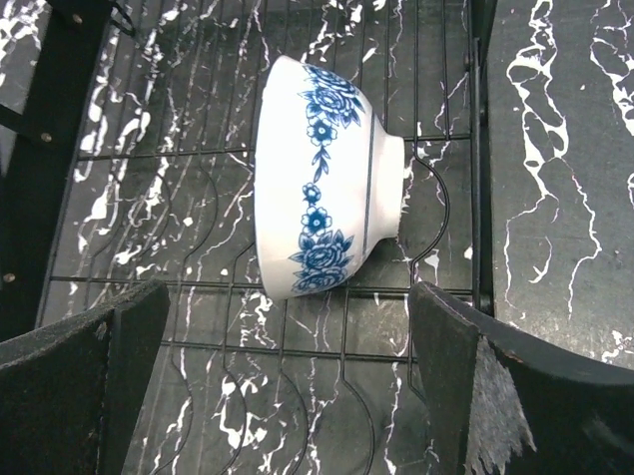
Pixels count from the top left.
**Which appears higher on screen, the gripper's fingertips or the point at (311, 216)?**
The point at (311, 216)

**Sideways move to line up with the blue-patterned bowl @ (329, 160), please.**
0.7in to the right

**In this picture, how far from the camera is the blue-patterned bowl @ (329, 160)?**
Roughly 6.5in

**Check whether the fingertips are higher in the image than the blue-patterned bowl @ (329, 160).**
No

